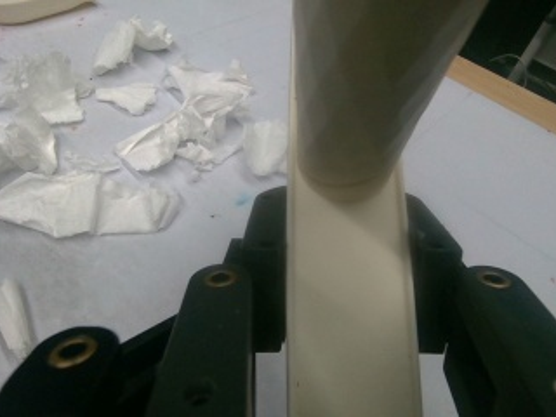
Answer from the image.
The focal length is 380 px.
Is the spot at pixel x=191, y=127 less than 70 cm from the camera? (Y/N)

Y

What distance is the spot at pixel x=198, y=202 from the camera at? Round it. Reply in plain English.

The spot at pixel x=198, y=202 is at a depth of 25 cm.

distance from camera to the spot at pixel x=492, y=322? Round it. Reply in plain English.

Looking through the camera, the spot at pixel x=492, y=322 is about 6 cm away.

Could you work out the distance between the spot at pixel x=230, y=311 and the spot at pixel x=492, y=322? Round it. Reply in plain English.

The estimated distance from the spot at pixel x=492, y=322 to the spot at pixel x=230, y=311 is 4 cm.

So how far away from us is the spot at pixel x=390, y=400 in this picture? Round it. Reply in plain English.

From the lens, the spot at pixel x=390, y=400 is about 7 cm away.

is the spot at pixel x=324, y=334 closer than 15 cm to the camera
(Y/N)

Y

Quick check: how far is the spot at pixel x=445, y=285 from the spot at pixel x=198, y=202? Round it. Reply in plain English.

Measured in 3D, the distance from the spot at pixel x=445, y=285 to the spot at pixel x=198, y=202 is 19 cm.

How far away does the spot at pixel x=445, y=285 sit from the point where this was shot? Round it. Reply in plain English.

The spot at pixel x=445, y=285 appears at a camera distance of 8 cm.

